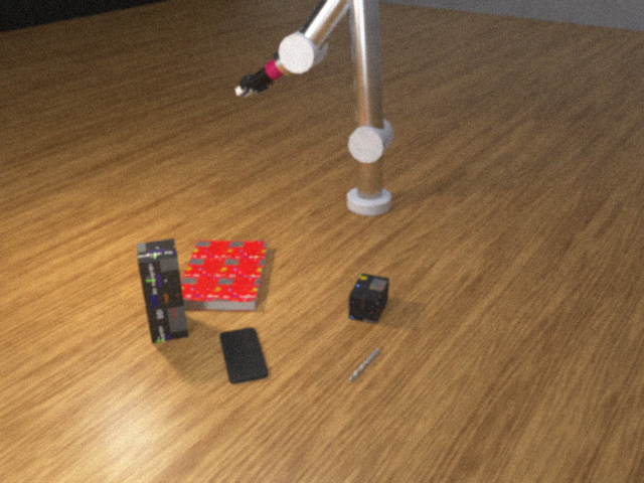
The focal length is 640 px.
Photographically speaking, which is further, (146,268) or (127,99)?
(127,99)

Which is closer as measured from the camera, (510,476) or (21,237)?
(510,476)

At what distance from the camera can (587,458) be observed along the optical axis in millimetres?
969

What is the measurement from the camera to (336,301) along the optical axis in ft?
4.359

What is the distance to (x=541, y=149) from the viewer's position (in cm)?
205.0

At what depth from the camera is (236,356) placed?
1.165 meters

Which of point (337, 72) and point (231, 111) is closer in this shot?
point (231, 111)

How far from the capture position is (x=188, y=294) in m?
1.312

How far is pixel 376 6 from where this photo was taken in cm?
144.5

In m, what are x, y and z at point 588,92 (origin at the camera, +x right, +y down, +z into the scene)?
(1.077, -0.605, 2.581)

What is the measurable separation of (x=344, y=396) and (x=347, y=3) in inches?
34.73

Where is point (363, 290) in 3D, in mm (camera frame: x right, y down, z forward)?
(83, 96, 1261)

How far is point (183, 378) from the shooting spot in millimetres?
1127

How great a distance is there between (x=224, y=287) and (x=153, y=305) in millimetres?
195

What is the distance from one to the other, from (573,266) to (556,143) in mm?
781

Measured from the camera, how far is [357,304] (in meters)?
1.250

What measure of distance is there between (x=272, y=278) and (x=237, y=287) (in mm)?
99
